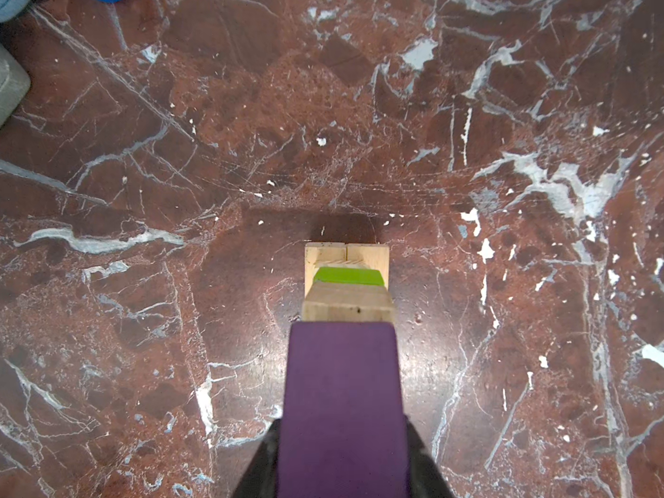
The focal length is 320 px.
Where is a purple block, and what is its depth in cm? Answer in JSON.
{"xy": [344, 451], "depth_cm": 7.3}
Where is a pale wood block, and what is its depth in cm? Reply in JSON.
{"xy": [369, 251], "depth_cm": 18.6}
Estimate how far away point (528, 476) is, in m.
0.227
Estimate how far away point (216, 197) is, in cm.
21.8
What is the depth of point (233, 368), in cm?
23.2
